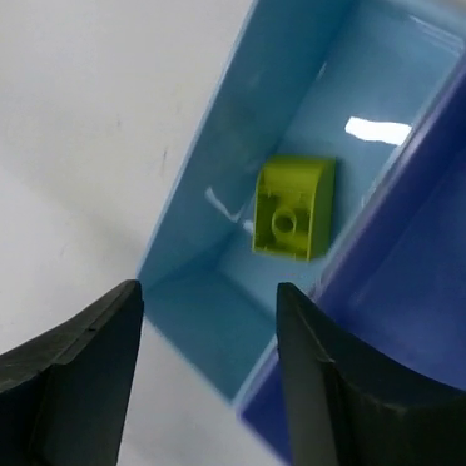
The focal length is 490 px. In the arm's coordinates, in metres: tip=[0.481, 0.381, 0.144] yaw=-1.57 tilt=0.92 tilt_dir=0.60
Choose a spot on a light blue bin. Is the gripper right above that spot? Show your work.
Light blue bin: at (345, 54)
Where the gripper would land: (352, 242)
Error right in the image ≈ -0.005 m
Error up in the image ≈ 0.086 m
Image right, in the arm's axes = (cos(yaw), sin(yaw)) = (cos(-1.57), sin(-1.57)) = (0.001, -1.000)
Image up, in the arm's axes = (-sin(yaw), cos(yaw)) = (1.000, 0.001)
Move = error right × image right + error up × image up = -0.005 × (0.001, -1.000) + 0.086 × (1.000, 0.001) = (0.086, 0.005) m
New position = tip + move = (0.481, 0.381) + (0.086, 0.005) = (0.567, 0.386) m
Distance to move = √(0.086² + 0.005²) = 0.086 m
Lined up (within 0.02 m)? 0.086 ≥ 0.02, so no
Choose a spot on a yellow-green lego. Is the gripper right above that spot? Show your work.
Yellow-green lego: at (295, 183)
Where the gripper would land: (352, 242)
Error right in the image ≈ -0.019 m
Error up in the image ≈ 0.028 m
Image right, in the arm's axes = (cos(yaw), sin(yaw)) = (cos(-1.57), sin(-1.57)) = (0.001, -1.000)
Image up, in the arm's axes = (-sin(yaw), cos(yaw)) = (1.000, 0.001)
Move = error right × image right + error up × image up = -0.019 × (0.001, -1.000) + 0.028 × (1.000, 0.001) = (0.028, 0.019) m
New position = tip + move = (0.481, 0.381) + (0.028, 0.019) = (0.509, 0.400) m
Distance to move = √(0.028² + 0.019²) = 0.034 m
Lined up (within 0.02 m)? 0.034 ≥ 0.02, so no
